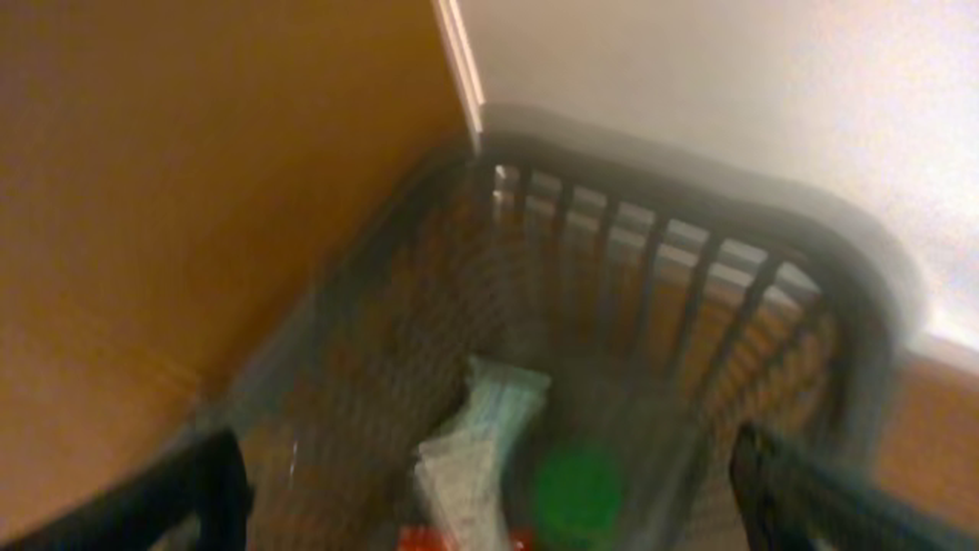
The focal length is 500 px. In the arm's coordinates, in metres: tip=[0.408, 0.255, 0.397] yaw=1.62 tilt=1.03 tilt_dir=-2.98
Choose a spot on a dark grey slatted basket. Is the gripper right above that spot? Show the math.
Dark grey slatted basket: pixel (658, 329)
Where the gripper would land: below the picture
Gap right in the picture ≈ 0.091 m
Gap up in the picture ≈ 0.173 m
Picture right, in the arm's axes = (cos(yaw), sin(yaw)) = (cos(1.62), sin(1.62)) = (-0.049, 0.999)
Picture up, in the arm's axes = (-sin(yaw), cos(yaw)) = (-0.999, -0.049)
Move = gap right × picture right + gap up × picture up = 0.091 × (-0.049, 0.999) + 0.173 × (-0.999, -0.049) = (-0.177, 0.082) m
Target = tip + move = (0.408, 0.255) + (-0.177, 0.082) = (0.231, 0.337) m
Distance to move = √((-0.177)² + 0.082²) = 0.195 m
Lined up (within 0.02 m)? 0.195 ≥ 0.02, so no
